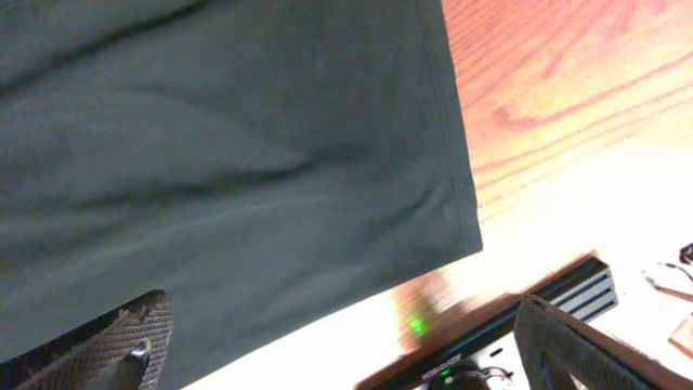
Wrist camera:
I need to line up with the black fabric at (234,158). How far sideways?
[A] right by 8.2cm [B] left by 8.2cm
B
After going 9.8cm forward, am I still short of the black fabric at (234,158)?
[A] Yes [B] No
A
